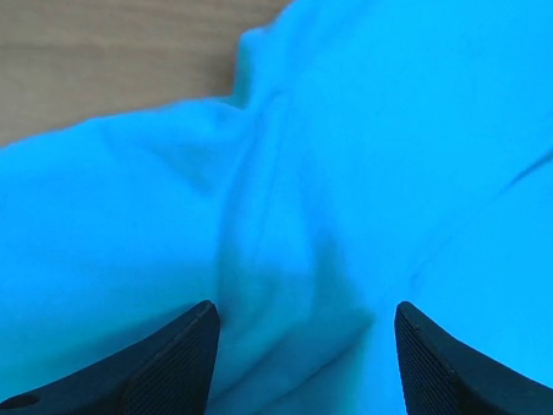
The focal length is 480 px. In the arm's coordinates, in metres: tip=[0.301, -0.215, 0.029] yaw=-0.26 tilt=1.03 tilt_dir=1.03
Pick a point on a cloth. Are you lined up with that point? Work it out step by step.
Cloth: pixel (465, 137)
Where the gripper would land if it went straight down: (295, 314)
Offset right in the picture ≈ 0.074 m
Offset up in the picture ≈ 0.069 m
Picture right, in the arm's axes = (cos(yaw), sin(yaw)) = (cos(-0.26), sin(-0.26)) = (0.966, -0.257)
Picture up, in the arm's axes = (-sin(yaw), cos(yaw)) = (0.257, 0.966)
Move = offset right · picture right + offset up · picture up = 0.074 · (0.966, -0.257) + 0.069 · (0.257, 0.966) = (0.089, 0.048) m
New position = tip + move = (0.301, -0.215) + (0.089, 0.048) = (0.390, -0.167) m
Length of the move = √(0.089² + 0.048²) = 0.101 m
Lined up (within 0.02 m)? 0.101 ≥ 0.02, so no
